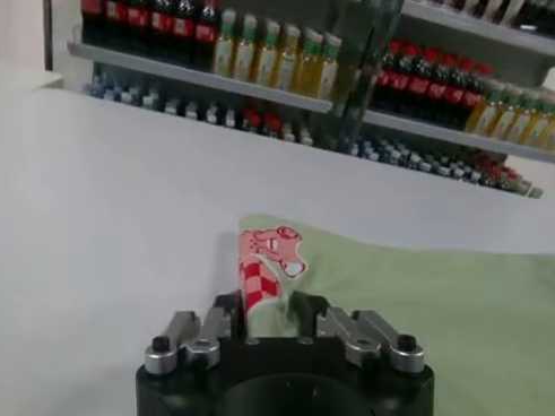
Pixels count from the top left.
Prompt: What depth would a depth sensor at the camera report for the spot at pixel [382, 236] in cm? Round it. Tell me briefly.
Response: The spot at pixel [382, 236] sits 37 cm from the camera.

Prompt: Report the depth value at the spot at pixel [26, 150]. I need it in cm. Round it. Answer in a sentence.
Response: The spot at pixel [26, 150] is at a depth of 32 cm.

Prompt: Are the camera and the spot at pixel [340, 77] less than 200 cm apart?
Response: Yes

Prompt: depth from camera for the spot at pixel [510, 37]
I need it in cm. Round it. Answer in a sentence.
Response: The distance from the camera to the spot at pixel [510, 37] is 130 cm.

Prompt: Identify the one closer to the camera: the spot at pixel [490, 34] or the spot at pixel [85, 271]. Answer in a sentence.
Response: The spot at pixel [490, 34] and the spot at pixel [85, 271] differ in depth, and the closer of them is the spot at pixel [85, 271].

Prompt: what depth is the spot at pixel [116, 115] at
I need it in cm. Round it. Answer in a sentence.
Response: From where the picture was taken, the spot at pixel [116, 115] is about 45 cm away.

